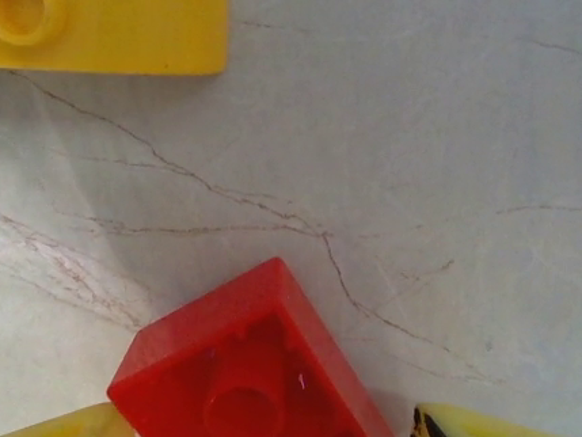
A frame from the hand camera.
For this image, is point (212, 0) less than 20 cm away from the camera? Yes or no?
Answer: Yes
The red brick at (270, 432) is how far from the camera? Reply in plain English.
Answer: The camera sees the red brick at (270, 432) at a depth of 8.5 cm.
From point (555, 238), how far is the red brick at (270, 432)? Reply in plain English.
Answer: The real-world distance between point (555, 238) and the red brick at (270, 432) is approximately 6.2 cm.
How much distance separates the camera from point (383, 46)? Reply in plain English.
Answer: Seen from the camera, point (383, 46) lies at a depth of 8.9 cm.
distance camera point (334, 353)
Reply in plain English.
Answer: Point (334, 353) lies at roughly 9.7 cm from the camera.
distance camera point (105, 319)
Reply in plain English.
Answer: Relative to the camera, point (105, 319) sits at a depth of 10.3 cm.
